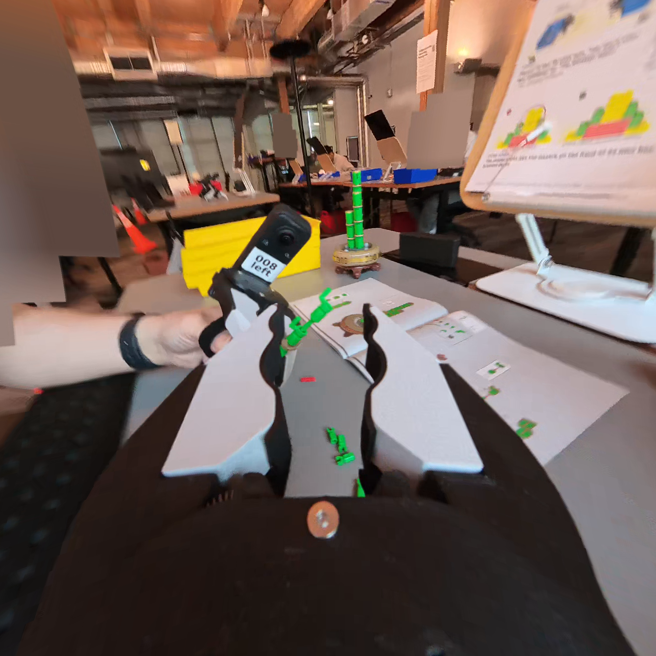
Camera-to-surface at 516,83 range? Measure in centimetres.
around 36.4 cm
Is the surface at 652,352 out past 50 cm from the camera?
no
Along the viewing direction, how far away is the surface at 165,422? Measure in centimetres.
around 7.3 cm
